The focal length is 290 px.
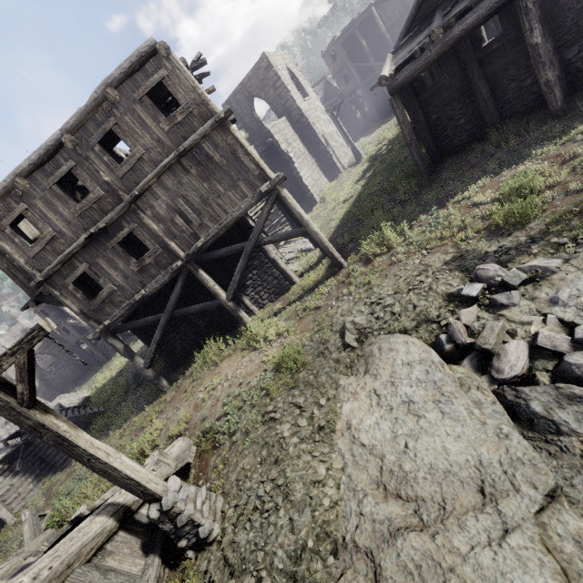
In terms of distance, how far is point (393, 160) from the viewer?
65.6ft

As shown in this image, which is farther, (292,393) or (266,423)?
(292,393)

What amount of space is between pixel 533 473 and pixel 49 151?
1475cm

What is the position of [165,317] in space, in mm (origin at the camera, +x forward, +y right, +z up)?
(12062, -5221, -1074)

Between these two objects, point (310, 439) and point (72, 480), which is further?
point (72, 480)

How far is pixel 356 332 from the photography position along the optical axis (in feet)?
28.0

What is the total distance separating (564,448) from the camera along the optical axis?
4172mm

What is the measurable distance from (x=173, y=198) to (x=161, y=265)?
2.65m

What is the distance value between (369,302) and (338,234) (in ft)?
26.1

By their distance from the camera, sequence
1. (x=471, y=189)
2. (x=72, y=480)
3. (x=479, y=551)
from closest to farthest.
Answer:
(x=479, y=551) → (x=471, y=189) → (x=72, y=480)

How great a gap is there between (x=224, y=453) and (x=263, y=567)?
285 cm

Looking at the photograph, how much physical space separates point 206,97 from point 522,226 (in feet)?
34.4

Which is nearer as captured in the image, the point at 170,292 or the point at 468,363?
the point at 468,363

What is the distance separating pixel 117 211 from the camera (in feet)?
35.0

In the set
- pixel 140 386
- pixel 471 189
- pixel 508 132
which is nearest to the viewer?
pixel 471 189

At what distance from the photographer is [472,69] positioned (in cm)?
1192

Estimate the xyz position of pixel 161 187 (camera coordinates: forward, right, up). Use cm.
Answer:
(1070, -476, 383)

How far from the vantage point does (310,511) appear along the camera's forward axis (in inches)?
189

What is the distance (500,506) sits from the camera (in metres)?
3.61

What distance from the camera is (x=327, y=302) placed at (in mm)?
11031

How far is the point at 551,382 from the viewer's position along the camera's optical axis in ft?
16.2

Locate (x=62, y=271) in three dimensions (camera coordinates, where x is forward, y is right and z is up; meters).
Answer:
(11.09, -8.72, 0.75)

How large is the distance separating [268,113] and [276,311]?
59.7 meters
